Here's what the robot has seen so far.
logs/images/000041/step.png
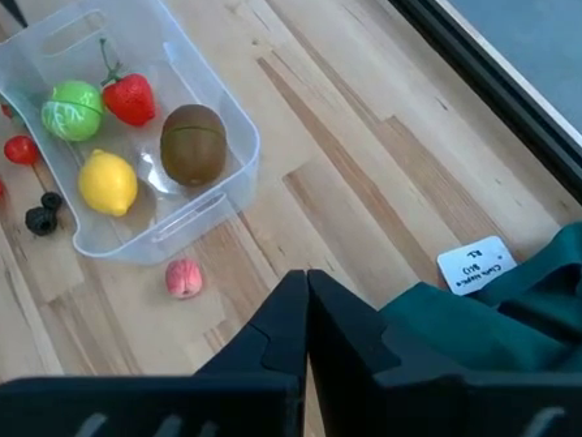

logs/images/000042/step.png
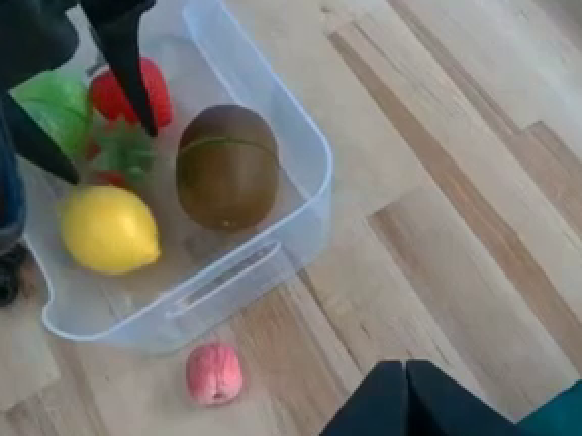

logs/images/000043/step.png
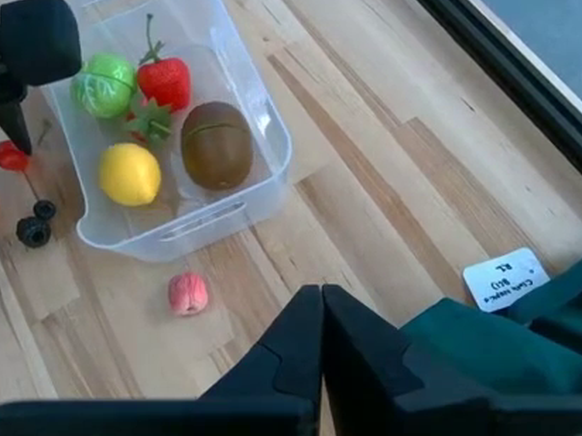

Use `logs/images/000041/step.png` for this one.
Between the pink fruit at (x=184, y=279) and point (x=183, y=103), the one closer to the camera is the pink fruit at (x=184, y=279).
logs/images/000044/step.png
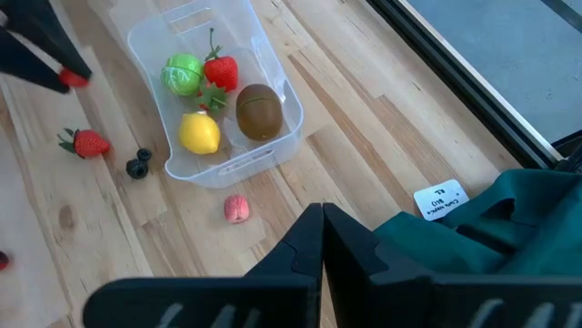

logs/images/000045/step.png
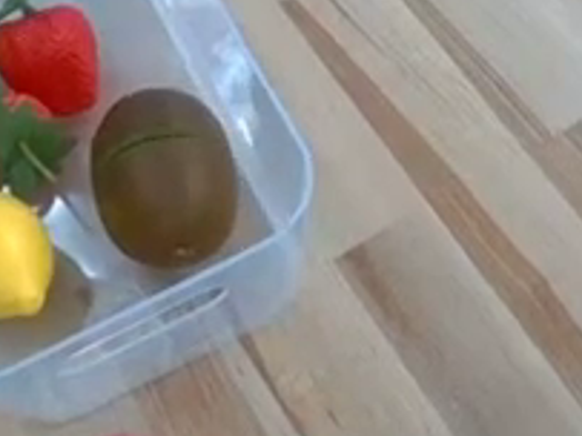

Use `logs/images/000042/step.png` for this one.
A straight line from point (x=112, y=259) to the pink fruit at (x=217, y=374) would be 8.3 cm long.
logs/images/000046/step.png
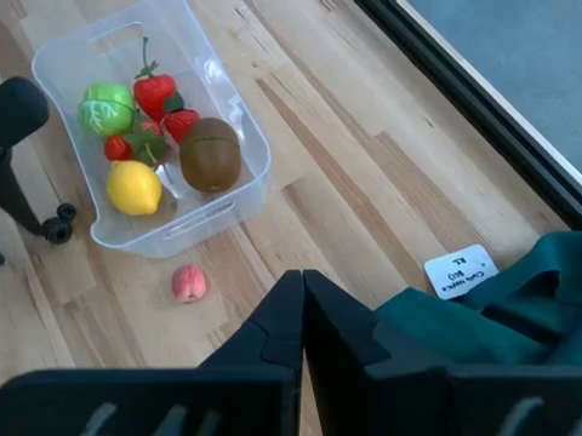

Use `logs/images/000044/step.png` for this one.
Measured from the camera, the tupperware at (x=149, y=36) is 40.1 cm away.
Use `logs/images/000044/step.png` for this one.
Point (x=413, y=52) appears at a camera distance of 39.6 cm.
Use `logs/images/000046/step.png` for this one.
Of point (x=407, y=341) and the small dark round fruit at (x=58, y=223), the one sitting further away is the small dark round fruit at (x=58, y=223).
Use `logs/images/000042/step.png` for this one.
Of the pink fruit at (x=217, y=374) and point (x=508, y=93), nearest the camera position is the pink fruit at (x=217, y=374).
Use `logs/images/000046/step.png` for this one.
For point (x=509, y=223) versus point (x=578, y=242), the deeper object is point (x=509, y=223).
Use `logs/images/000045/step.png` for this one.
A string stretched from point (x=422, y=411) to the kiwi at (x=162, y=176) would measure 12.7 cm.
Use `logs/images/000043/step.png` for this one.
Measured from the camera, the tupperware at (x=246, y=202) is 32.5 cm away.
